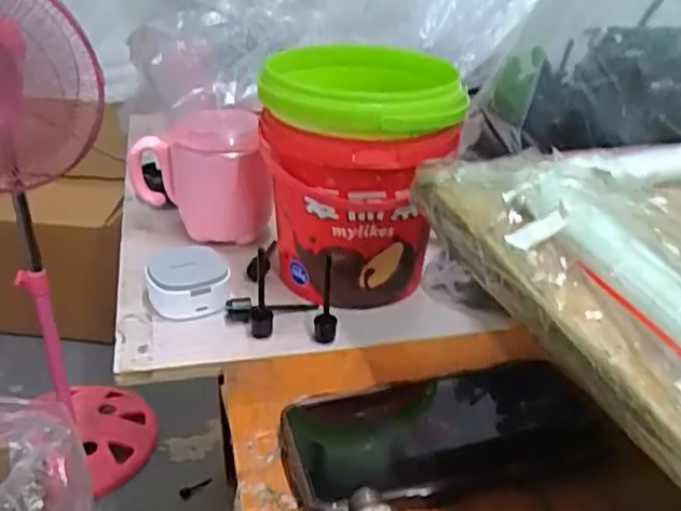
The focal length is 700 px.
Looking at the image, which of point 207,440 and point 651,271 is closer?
point 651,271

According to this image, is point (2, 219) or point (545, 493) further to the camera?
point (2, 219)

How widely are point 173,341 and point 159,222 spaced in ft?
0.57

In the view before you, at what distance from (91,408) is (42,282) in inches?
12.80

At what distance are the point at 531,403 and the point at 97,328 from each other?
1.30 metres

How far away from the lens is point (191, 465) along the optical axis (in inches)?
51.15

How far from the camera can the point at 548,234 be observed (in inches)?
11.16

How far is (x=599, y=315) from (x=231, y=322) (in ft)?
0.93

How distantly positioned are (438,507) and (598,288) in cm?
14.7

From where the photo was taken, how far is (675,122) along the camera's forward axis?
421 millimetres

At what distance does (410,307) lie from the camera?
49.5cm

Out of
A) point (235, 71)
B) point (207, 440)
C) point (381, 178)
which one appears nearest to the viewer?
point (381, 178)

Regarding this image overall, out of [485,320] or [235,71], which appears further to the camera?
[235,71]

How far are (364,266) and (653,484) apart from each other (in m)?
0.21

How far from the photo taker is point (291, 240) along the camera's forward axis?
478mm

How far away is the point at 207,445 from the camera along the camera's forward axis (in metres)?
1.35

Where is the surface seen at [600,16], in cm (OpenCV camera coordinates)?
(17.7, -16.2, 47.5)

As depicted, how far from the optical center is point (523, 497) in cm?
33.9

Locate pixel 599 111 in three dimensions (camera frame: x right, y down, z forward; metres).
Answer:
(0.157, -0.087, 0.423)

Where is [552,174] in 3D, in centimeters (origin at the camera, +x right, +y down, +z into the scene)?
(9.5, -3.6, 31.1)

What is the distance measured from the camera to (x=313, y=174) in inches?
17.07

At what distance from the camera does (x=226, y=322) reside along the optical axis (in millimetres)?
471

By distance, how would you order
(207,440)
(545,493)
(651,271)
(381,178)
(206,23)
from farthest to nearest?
1. (207,440)
2. (206,23)
3. (381,178)
4. (545,493)
5. (651,271)
